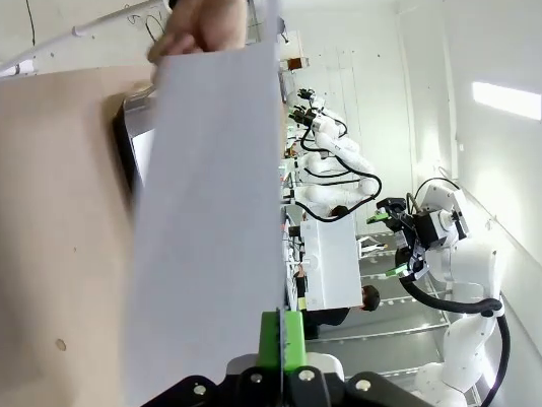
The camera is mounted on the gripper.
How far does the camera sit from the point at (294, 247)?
The point at (294, 247) sits about 2.592 metres away.
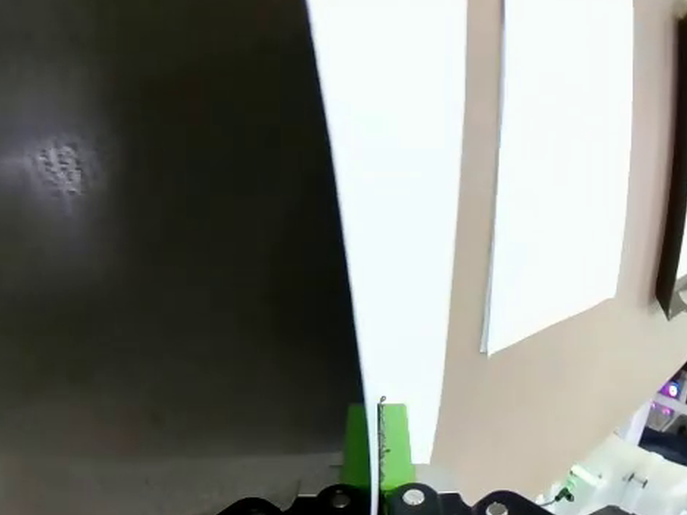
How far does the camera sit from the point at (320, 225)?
The point at (320, 225) sits about 0.252 metres away.
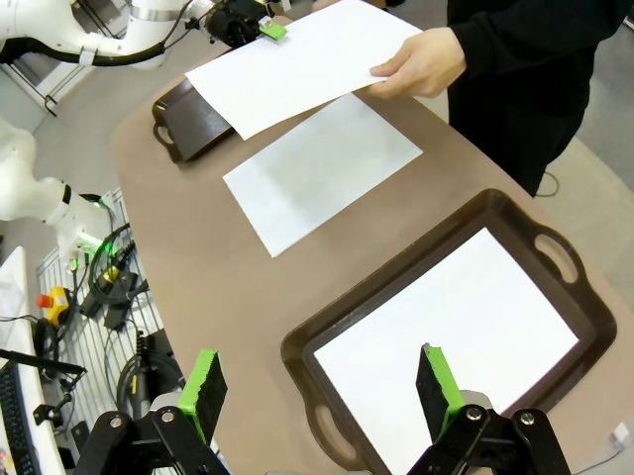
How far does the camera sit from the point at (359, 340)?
The point at (359, 340) sits about 0.463 metres away.
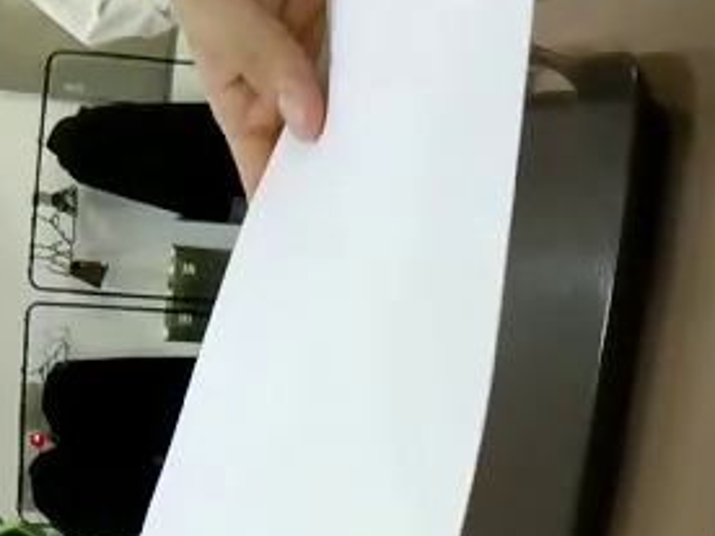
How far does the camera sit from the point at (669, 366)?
The point at (669, 366) sits about 0.418 metres away.
